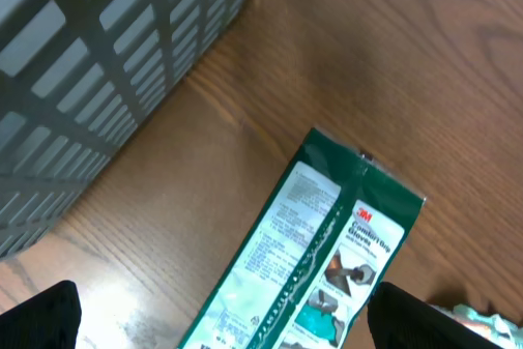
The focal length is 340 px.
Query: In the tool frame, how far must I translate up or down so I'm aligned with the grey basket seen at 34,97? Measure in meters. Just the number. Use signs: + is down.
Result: -0.046
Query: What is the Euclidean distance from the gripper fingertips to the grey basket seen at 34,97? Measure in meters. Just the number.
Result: 0.098
